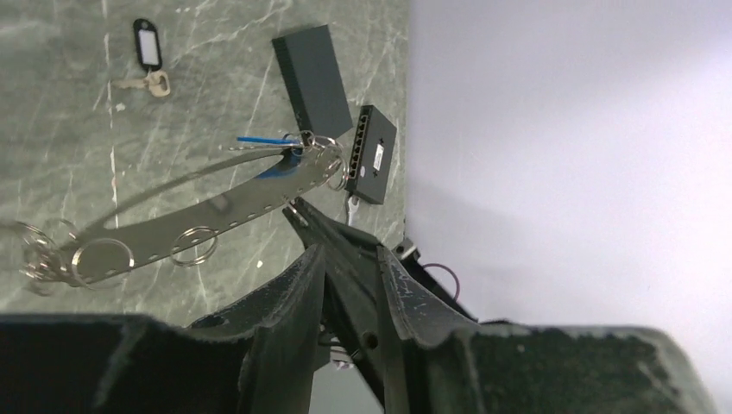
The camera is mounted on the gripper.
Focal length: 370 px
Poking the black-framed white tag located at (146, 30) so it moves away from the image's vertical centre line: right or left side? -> Right
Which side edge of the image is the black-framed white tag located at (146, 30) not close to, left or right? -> Right
